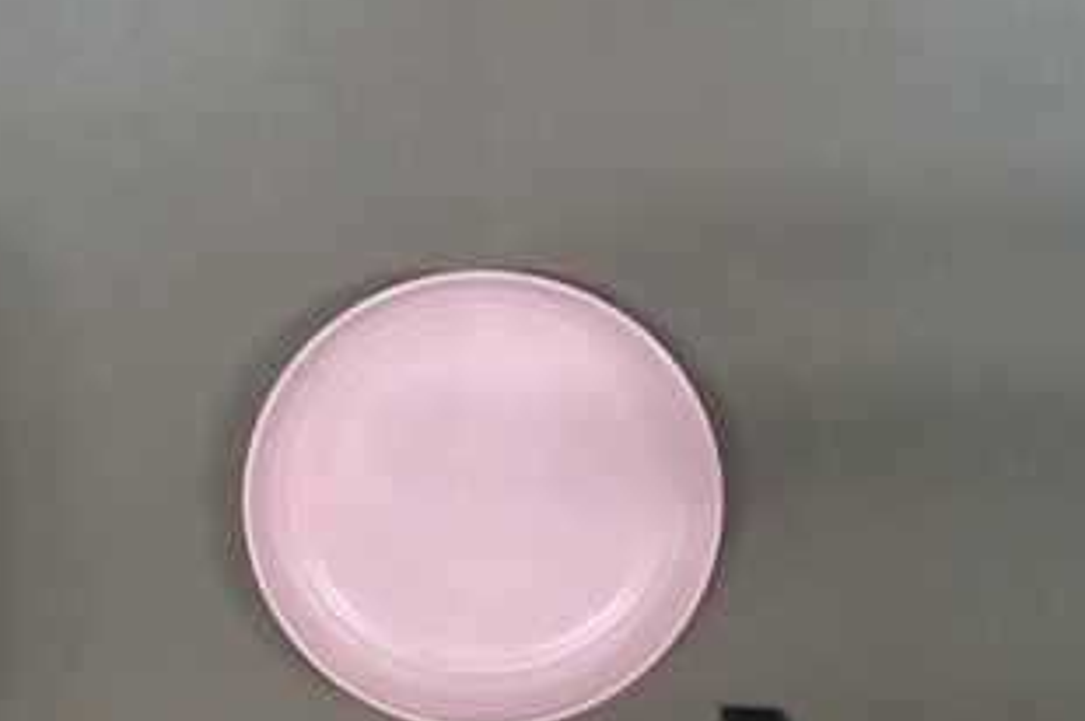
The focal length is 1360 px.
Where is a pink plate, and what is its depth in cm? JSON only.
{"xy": [484, 502], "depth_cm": 58.2}
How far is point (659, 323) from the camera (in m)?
0.577
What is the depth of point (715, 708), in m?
0.600
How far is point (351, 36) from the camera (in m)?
0.562
